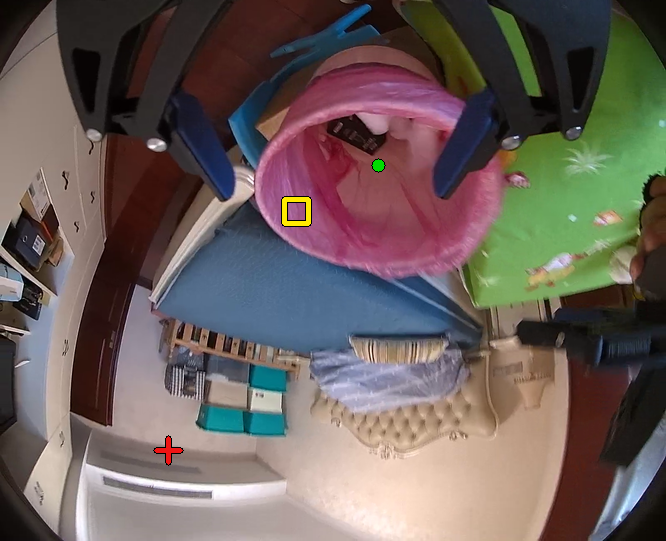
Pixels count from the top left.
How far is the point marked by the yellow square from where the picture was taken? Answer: about 299 millimetres
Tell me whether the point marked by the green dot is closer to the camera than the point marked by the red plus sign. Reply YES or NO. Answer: YES
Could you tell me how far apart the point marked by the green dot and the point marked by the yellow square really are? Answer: about 162 millimetres
